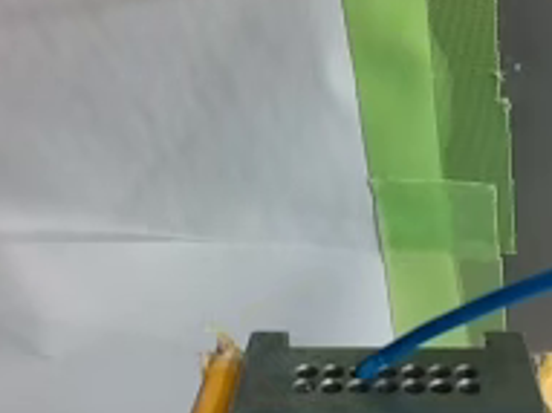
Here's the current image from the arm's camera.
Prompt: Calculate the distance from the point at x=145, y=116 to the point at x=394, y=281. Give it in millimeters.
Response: 100

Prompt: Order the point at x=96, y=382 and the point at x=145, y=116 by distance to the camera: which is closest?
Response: point at x=145, y=116

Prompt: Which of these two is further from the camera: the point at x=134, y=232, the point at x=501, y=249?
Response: point at x=134, y=232

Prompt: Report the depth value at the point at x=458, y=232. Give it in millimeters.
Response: 262

